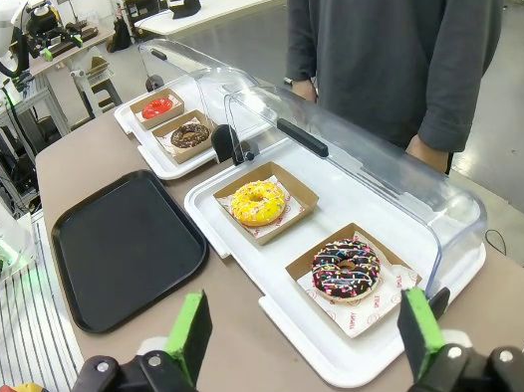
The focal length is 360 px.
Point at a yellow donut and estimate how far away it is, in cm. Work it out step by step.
Position in the image: (260, 200)
Endpoints: (231, 203), (284, 203)
Size in the image = 284 − 231 = 53 px
Physical size ≈ 8.8 cm
Depth = focal length × physical size ÷ size in the image = 360 × 8.8 ÷ 53 = 59.8 cm
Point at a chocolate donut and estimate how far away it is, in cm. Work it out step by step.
Position in the image: (346, 269)
Endpoints: (312, 269), (379, 269)
Size in the image = 379 − 312 = 67 px
Physical size ≈ 9.0 cm
Depth = focal length × physical size ÷ size in the image = 360 × 9.0 ÷ 67 = 48.4 cm
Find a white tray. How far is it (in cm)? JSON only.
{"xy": [346, 361], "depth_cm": 40.1}
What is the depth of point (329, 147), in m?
0.420
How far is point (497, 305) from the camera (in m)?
0.425
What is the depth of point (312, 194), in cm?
58.9
